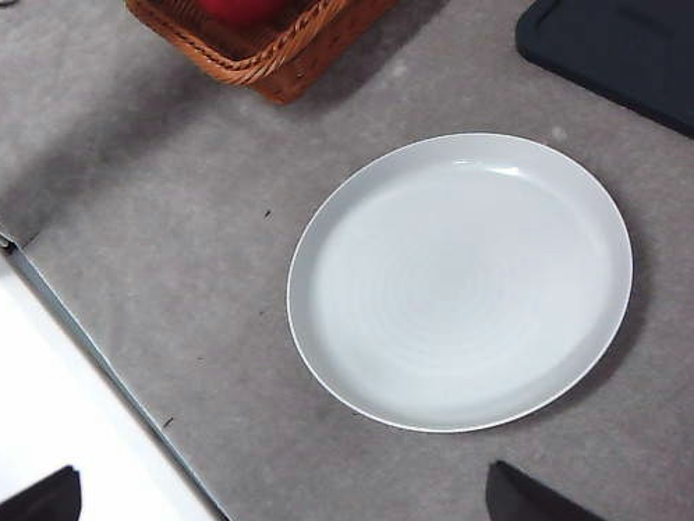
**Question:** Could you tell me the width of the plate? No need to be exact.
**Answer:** approximately 185 millimeters

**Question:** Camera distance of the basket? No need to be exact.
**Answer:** approximately 407 millimeters

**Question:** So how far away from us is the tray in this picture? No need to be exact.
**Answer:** approximately 371 millimeters

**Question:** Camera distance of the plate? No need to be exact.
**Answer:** approximately 361 millimeters

